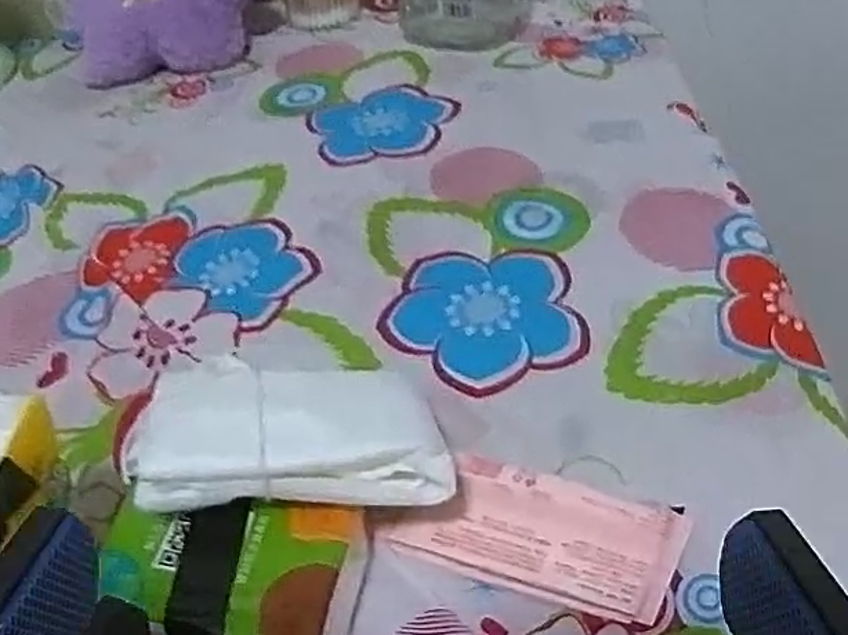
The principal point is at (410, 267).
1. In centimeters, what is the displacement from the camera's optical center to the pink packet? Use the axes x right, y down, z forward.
(4.8, 7.3, 22.9)
